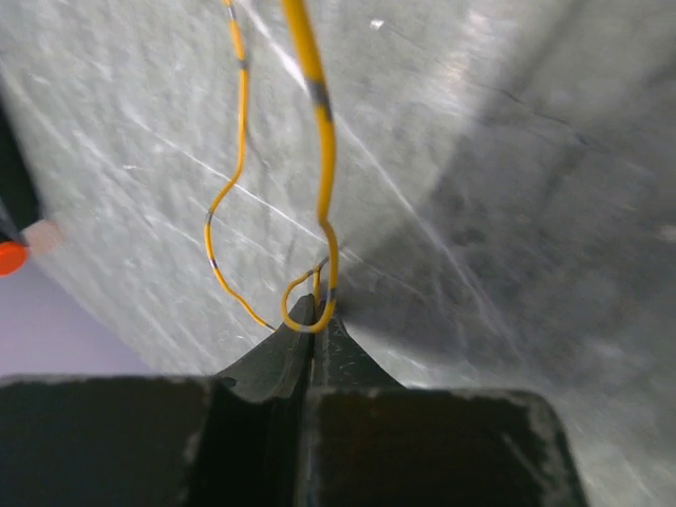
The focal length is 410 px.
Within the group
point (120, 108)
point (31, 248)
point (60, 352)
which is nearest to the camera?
point (120, 108)

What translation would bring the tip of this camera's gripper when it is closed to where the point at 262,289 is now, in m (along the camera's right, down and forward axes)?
(-0.025, -0.004, 0.022)

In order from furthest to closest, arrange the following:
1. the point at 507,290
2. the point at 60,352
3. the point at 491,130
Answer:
the point at 60,352
the point at 507,290
the point at 491,130

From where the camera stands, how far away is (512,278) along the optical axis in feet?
0.328

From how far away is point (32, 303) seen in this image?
0.404 meters

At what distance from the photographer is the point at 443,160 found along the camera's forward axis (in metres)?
0.092

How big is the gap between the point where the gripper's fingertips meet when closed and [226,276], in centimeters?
5.5

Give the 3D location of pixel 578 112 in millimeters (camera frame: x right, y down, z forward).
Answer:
(42, -25, 72)

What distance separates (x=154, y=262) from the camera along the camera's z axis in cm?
21.9

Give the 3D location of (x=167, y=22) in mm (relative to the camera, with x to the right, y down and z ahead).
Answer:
(-47, -65, 113)

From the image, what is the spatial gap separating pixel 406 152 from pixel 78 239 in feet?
0.834

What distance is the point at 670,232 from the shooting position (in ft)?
0.246

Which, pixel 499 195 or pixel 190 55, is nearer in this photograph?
pixel 499 195

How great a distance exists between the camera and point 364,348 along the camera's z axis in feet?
0.506

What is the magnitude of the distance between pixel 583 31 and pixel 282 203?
8.9 centimetres

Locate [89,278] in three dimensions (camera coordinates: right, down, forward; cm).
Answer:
(-18.7, 1.7, 31.0)

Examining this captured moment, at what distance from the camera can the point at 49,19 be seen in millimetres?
143

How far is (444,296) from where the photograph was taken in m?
0.116

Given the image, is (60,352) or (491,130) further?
(60,352)

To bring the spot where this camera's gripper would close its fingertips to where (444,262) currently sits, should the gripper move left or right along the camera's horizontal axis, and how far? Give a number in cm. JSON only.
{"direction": "right", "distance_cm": 3.4}

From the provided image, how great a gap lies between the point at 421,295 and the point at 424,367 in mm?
34

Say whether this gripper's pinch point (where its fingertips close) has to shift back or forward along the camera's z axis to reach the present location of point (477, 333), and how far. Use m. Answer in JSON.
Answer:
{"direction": "back", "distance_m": 0.032}

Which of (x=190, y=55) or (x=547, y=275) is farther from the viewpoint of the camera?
(x=190, y=55)

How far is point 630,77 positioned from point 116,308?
0.338 m

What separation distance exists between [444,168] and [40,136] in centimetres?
21.1

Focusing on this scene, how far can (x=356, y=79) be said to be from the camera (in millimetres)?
92

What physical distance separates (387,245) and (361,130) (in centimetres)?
3.3
